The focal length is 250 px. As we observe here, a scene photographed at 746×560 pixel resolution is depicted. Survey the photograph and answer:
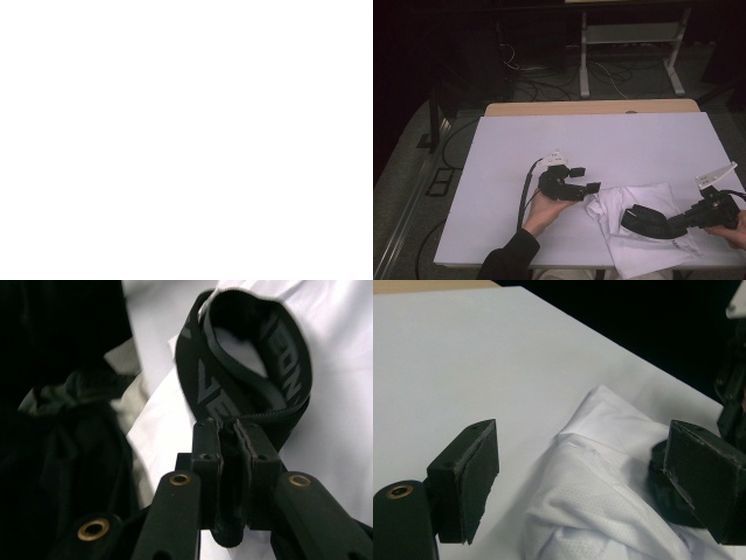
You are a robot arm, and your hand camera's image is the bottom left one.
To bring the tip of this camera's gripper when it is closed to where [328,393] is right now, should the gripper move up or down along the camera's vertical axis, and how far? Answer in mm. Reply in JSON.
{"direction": "up", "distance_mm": 22}

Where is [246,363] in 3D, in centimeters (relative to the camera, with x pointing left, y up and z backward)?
(-4.5, 4.2, -18.6)

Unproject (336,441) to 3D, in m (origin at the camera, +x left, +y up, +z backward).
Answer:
(-0.080, -0.012, -0.131)

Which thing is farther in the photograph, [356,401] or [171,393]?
[171,393]

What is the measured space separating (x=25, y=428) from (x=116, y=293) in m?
0.26

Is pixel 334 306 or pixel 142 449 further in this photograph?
pixel 142 449

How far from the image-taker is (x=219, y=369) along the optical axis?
0.500 feet

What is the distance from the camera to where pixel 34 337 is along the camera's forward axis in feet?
1.37

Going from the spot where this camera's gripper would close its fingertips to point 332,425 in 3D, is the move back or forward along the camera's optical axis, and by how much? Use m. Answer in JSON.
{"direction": "forward", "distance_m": 0.024}

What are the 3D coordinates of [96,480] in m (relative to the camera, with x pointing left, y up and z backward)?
(0.116, -0.077, -0.331)

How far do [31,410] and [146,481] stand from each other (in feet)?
1.09

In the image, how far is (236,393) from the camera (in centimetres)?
14.6

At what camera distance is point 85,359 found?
546 mm

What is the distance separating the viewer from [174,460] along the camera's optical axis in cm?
19.5

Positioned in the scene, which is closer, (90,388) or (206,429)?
(206,429)

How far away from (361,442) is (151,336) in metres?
0.24

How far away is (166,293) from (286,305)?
17.9 centimetres

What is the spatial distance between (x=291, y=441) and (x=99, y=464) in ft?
0.89

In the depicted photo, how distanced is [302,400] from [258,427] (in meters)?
0.05

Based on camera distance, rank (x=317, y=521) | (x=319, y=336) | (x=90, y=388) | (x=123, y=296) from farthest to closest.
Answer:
(x=90, y=388)
(x=123, y=296)
(x=319, y=336)
(x=317, y=521)

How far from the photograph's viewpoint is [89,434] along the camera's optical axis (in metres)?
0.39

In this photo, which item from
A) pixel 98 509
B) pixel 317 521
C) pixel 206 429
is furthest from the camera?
pixel 98 509

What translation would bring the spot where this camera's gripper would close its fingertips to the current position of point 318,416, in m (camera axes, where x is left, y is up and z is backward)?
(-0.062, 0.008, -0.031)

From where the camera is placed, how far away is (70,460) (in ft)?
1.09

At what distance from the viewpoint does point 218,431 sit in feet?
0.33

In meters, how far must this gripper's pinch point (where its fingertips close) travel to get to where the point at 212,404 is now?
0.05

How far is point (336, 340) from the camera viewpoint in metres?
0.16
